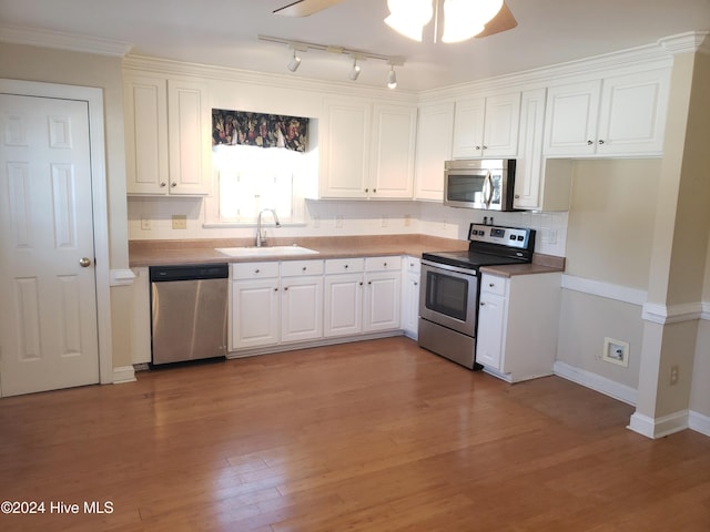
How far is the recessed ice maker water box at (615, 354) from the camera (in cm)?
399.6
